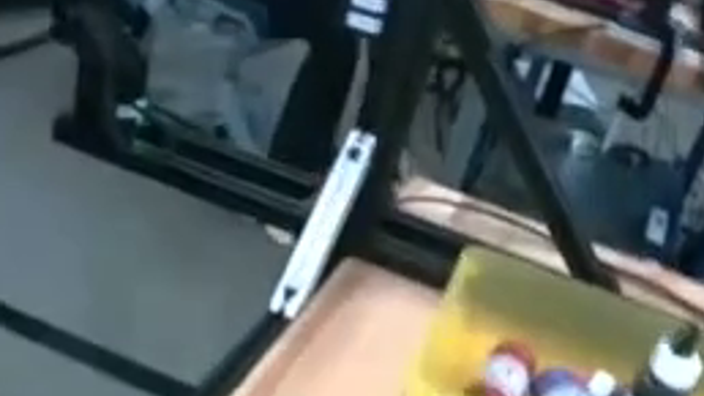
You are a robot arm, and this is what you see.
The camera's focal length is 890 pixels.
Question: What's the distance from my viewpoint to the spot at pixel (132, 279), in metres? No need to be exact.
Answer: 2.04 m

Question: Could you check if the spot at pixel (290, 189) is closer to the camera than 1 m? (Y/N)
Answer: Y

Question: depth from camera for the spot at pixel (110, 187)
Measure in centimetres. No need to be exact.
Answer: 238 cm

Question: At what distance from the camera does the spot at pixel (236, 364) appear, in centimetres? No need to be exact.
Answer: 58 cm

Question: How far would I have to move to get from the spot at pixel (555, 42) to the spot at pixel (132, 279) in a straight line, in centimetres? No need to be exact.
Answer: 107 cm

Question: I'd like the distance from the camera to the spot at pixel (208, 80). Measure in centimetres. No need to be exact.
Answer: 243 cm

